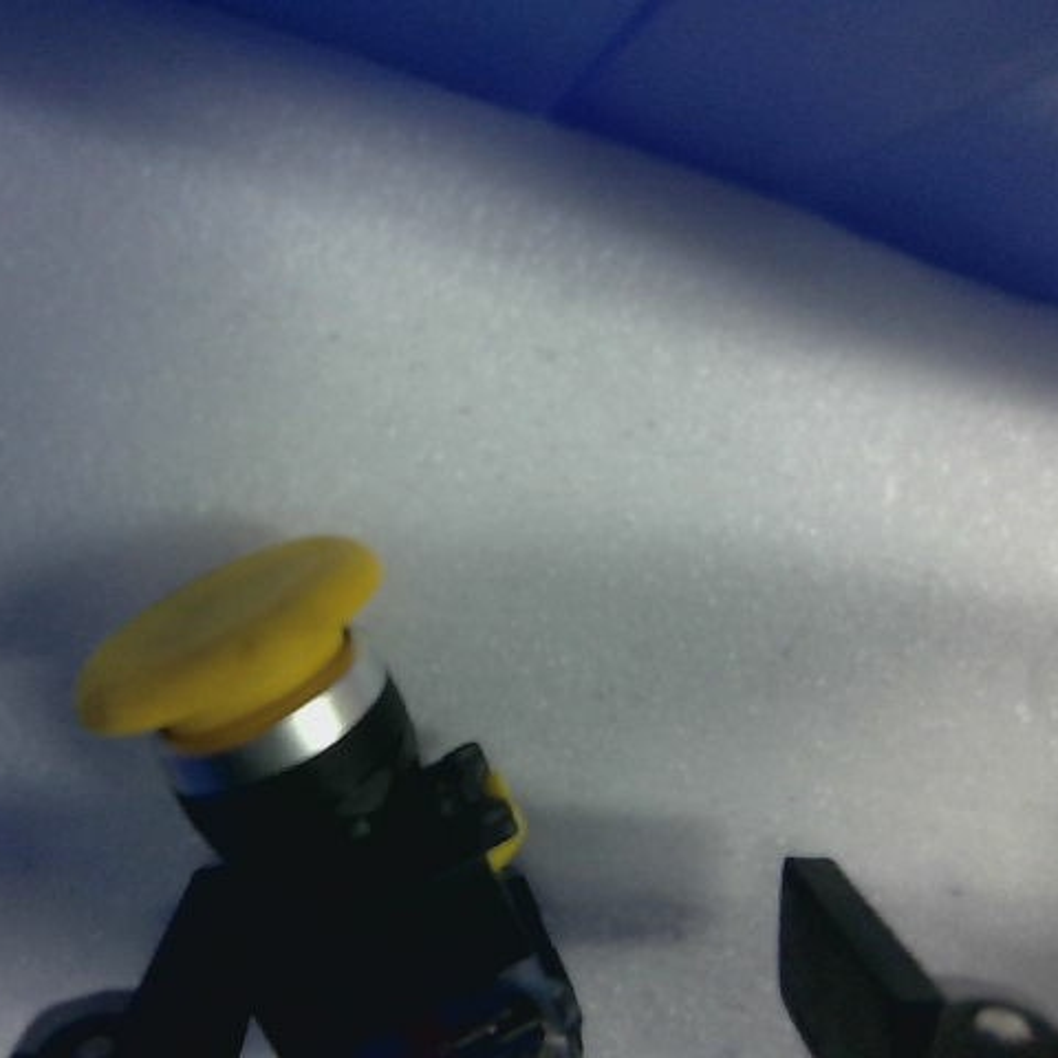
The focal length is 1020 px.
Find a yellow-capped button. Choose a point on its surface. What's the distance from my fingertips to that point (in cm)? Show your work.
Where the fingertips would meet: at (508, 899), depth ≈ 16.0 cm
Yellow-capped button: at (243, 644), depth ≈ 11.5 cm
Forward = object depth − fingertip depth = 11.5 − 16.0 = -4.5 cm
Right of the fingertips ≈ -3.3 cm
Down from the fingertips ≈ -4.5 cm
Total distance = √(forward² + right² + down²) = √((-4.5)² + (-3.3)² + (-4.5)²) = 7.2 cm
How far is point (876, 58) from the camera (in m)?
0.097
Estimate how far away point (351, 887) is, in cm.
12.2
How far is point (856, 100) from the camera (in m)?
0.107
